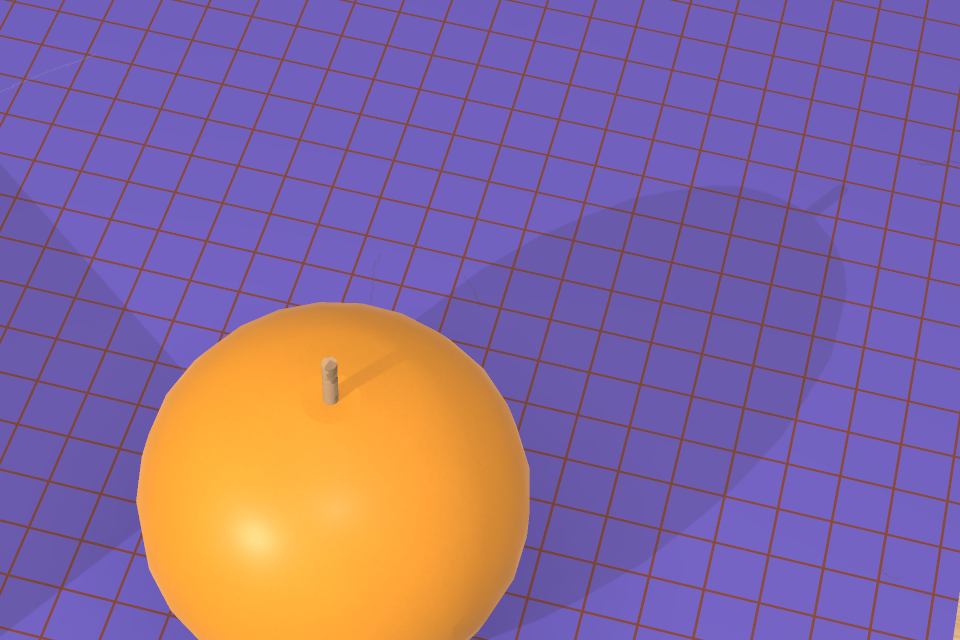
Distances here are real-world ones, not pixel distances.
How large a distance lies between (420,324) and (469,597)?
0.048 m

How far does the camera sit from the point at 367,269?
434 mm

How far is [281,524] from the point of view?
0.335 metres

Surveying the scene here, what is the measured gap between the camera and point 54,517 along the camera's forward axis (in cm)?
39.8

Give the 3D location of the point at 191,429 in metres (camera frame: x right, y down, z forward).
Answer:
(-0.047, 0.018, 0.346)

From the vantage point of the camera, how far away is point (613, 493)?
405mm

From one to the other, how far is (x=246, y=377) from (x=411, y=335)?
0.029 metres

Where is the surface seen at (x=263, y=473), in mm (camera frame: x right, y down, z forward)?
(-34, 24, 337)

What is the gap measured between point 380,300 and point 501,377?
0.099ft

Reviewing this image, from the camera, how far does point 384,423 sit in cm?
34.1

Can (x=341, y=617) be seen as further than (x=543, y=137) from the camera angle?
No

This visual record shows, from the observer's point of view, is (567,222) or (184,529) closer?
(184,529)

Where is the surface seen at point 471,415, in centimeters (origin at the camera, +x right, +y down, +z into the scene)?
(-0.1, 1.6, 34.9)

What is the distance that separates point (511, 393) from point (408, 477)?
3.22 inches

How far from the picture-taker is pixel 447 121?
18.00 inches

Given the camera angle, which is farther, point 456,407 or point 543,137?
point 543,137

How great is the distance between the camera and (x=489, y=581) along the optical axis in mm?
351

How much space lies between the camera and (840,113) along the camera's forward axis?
0.462 metres

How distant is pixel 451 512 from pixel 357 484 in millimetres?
16

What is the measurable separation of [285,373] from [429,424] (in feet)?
0.082

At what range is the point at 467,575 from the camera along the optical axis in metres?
0.345
